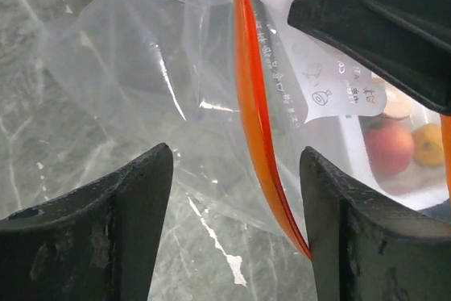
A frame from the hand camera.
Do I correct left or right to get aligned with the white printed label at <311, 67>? Right, as far as I can tell.
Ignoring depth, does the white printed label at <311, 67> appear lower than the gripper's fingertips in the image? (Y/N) N.
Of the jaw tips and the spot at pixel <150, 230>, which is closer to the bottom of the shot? The spot at pixel <150, 230> is closer to the bottom edge than the jaw tips.
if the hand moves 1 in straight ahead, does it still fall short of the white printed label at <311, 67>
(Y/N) Y.
